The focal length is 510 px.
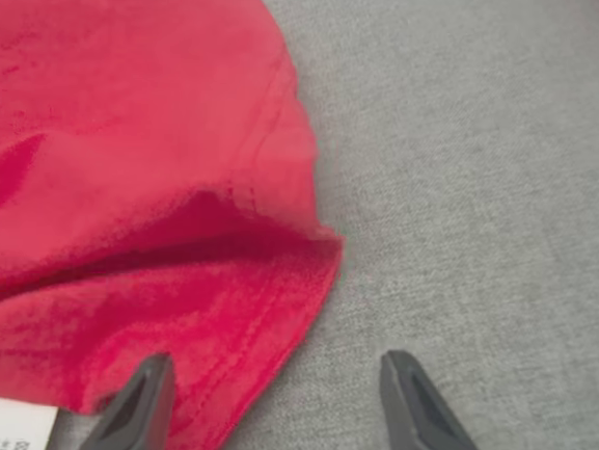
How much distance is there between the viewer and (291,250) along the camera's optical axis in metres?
0.129

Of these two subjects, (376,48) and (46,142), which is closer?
(46,142)

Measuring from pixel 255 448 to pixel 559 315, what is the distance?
7.0 cm

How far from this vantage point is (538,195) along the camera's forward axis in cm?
13.0

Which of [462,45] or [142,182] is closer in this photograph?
[142,182]

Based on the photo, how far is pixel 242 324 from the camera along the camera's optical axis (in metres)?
0.121

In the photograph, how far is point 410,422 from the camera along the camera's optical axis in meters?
0.081

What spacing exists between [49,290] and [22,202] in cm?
5.0

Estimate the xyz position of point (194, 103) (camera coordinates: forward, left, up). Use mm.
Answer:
(163, 32, 36)

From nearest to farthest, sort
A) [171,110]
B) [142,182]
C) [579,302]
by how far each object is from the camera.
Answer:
[579,302] < [142,182] < [171,110]

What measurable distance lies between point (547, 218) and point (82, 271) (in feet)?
0.379

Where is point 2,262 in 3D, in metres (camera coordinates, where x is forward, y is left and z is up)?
(0.133, 0.079, -0.010)

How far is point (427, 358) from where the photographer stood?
0.355 feet

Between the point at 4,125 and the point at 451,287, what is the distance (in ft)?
0.508

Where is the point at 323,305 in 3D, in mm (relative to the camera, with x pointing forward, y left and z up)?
(123, -6, -19)

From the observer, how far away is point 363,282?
12.4cm

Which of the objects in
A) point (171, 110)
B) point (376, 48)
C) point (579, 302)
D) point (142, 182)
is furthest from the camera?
point (376, 48)

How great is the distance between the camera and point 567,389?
98 mm

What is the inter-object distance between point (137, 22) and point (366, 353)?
0.461 feet

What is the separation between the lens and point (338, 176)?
15.0 cm

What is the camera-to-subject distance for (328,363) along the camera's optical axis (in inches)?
4.41

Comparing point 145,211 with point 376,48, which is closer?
point 145,211

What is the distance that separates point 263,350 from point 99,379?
4.1 cm
